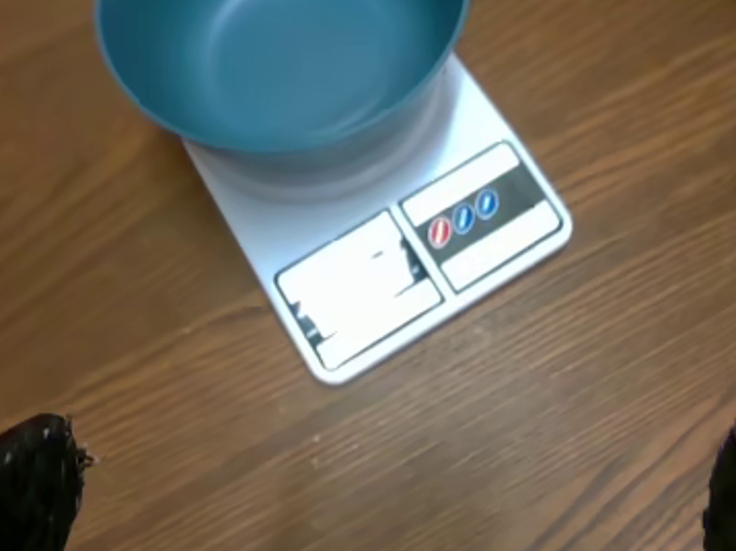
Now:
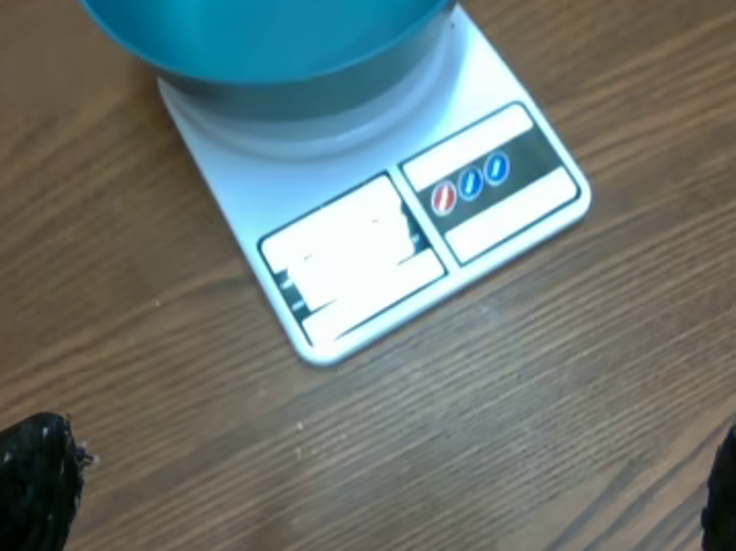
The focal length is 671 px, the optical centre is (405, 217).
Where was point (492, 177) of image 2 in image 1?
[483, 212]
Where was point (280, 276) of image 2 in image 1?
[295, 307]
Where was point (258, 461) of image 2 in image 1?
[280, 470]
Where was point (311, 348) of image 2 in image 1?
[324, 370]
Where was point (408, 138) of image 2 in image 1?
[406, 178]
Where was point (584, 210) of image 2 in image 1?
[567, 238]
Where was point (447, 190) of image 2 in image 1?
[442, 224]
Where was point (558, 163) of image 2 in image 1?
[542, 196]
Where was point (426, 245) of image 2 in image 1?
[424, 275]
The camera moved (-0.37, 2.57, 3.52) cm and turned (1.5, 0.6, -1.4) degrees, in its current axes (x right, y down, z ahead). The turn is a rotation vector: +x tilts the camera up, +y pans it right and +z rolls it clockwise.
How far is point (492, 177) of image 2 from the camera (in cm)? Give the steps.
Same point in image 1: (483, 212)
Lens distortion: small
With the camera's turn undone = (483, 212) rotated by (-1.5, -0.6, 1.4) degrees = (476, 231)
Parallax in y = 231 - 177 = 54 px
Pixels from centre = 231 - 217 = 14 px
Depth = (focal length * move down - pixels from centre * move ahead) / parallax = (671 * 2.57 - 14 * 3.52) / 54 = (1724.47 - 49.28) / 54 = 1675.19 / 54 = 31.0 cm
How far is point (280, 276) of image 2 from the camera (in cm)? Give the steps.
Same point in image 1: (295, 307)
Lens distortion: small
With the camera's turn undone = (295, 307) rotated by (-1.5, -0.6, 1.4) degrees = (285, 322)
Parallax in y = 322 - 276 = 46 px
Pixels from centre = 322 - 217 = 105 px
Depth = (focal length * move down - pixels from centre * move ahead) / parallax = (671 * 2.57 - 105 * 3.52) / 46 = (1724.47 - 369.6) / 46 = 1354.87 / 46 = 29.5 cm
